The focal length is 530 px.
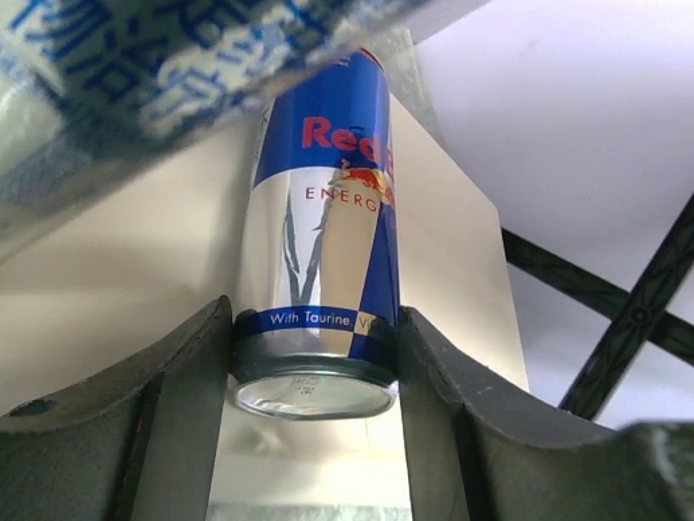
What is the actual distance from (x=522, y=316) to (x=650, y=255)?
12.2 cm

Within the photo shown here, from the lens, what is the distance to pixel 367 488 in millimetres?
205

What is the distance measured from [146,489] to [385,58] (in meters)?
0.42

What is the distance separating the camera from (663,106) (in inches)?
17.07

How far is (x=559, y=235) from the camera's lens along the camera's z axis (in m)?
0.47

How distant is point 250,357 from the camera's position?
0.13m

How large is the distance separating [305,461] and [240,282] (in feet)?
0.23

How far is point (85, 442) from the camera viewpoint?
0.06 metres

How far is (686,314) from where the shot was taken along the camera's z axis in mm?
448

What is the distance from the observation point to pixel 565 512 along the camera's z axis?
0.05 m

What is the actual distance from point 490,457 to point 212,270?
127mm

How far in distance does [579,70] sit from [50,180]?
19.72 inches

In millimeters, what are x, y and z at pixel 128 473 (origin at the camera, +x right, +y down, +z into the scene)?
(-31, 30, 73)

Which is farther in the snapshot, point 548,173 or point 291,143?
point 548,173

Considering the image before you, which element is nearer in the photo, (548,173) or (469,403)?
(469,403)

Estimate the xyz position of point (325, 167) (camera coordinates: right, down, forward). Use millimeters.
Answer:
(-7, -28, 160)

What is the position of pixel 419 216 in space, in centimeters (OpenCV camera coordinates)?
(4.5, -2.7, 32.8)

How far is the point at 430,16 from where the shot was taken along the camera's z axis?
52.5cm

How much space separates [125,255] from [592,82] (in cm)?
45.5

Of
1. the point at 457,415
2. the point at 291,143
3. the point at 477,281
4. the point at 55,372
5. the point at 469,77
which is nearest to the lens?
the point at 457,415

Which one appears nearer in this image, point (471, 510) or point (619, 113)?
point (471, 510)

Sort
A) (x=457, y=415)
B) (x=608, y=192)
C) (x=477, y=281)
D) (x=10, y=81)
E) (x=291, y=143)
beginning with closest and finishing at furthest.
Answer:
(x=10, y=81)
(x=457, y=415)
(x=291, y=143)
(x=477, y=281)
(x=608, y=192)

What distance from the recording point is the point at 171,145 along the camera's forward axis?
6.8 centimetres
